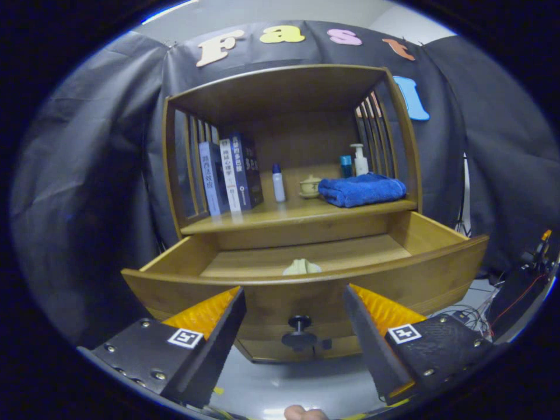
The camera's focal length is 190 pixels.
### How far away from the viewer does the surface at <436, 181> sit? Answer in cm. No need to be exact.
64 cm

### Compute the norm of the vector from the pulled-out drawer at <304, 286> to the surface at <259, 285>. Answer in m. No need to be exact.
0.05 m

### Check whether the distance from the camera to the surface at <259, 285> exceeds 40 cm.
no

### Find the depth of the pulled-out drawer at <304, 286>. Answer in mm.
176 mm

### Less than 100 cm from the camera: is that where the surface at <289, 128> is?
yes

